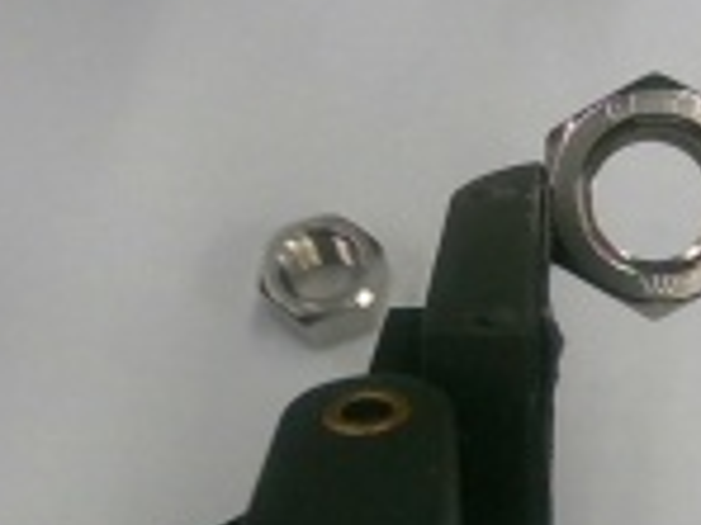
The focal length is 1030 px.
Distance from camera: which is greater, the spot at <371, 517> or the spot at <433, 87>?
spot at <433, 87>

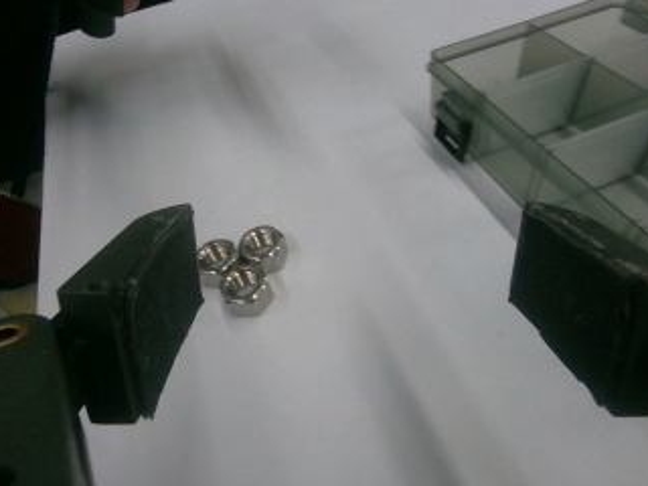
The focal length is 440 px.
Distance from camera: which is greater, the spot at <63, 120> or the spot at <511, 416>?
spot at <63, 120>

